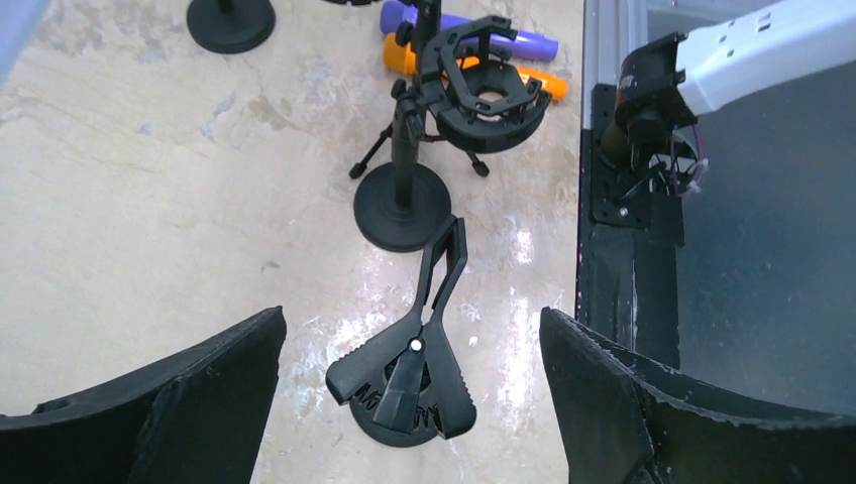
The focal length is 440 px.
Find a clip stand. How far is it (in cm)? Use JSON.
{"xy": [230, 24], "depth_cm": 55.1}
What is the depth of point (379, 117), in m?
0.539
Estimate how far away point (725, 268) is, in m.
0.498
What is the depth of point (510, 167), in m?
0.529
